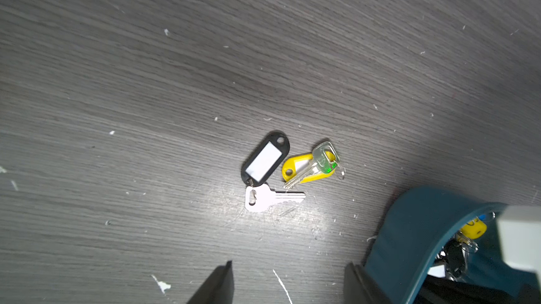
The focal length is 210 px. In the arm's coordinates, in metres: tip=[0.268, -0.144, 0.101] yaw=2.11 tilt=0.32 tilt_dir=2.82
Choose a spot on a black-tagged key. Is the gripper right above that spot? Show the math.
Black-tagged key: at (265, 161)
Spot straight below the gripper: (257, 197)
Offset right in the image ≈ 0.007 m
Offset up in the image ≈ 0.029 m
Image right, in the arm's axes = (cos(yaw), sin(yaw)) = (cos(2.11), sin(2.11)) = (-0.513, 0.858)
Image up, in the arm's axes = (-sin(yaw), cos(yaw)) = (-0.858, -0.513)
Move = offset right × image right + offset up × image up = 0.007 × (-0.513, 0.858) + 0.029 × (-0.858, -0.513) = (-0.028, -0.009) m
Target = tip + move = (0.268, -0.144) + (-0.028, -0.009) = (0.240, -0.153) m
Distance to move = √((-0.028)² + (-0.009)²) = 0.029 m
Lined up (within 0.02 m)? 0.029 ≥ 0.02, so no
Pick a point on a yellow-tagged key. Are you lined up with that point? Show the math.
Yellow-tagged key: at (307, 168)
Spot straight below the gripper: (257, 197)
Offset right in the image ≈ 0.042 m
Offset up in the image ≈ 0.021 m
Image right, in the arm's axes = (cos(yaw), sin(yaw)) = (cos(2.11), sin(2.11)) = (-0.513, 0.858)
Image up, in the arm's axes = (-sin(yaw), cos(yaw)) = (-0.858, -0.513)
Move = offset right × image right + offset up × image up = 0.042 × (-0.513, 0.858) + 0.021 × (-0.858, -0.513) = (-0.040, 0.025) m
Target = tip + move = (0.268, -0.144) + (-0.040, 0.025) = (0.228, -0.119) m
Distance to move = √((-0.040)² + 0.025²) = 0.047 m
Lined up (within 0.02 m)? 0.047 ≥ 0.02, so no
